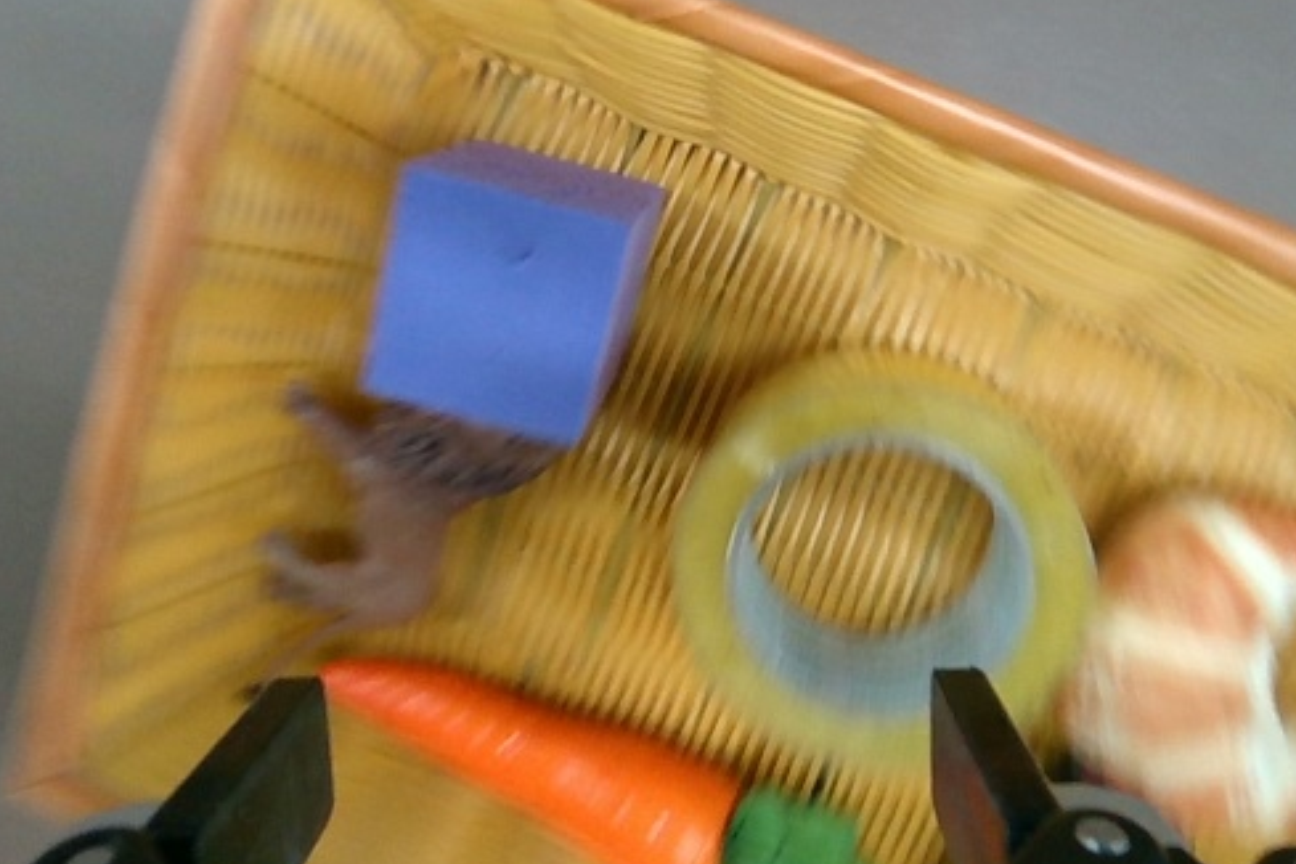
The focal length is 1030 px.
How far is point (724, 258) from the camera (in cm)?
31.2
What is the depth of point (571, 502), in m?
0.33
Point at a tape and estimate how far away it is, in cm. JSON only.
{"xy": [838, 693], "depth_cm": 29.5}
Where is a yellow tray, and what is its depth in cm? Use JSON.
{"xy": [1175, 337], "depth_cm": 29.0}
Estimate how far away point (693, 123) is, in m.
0.29
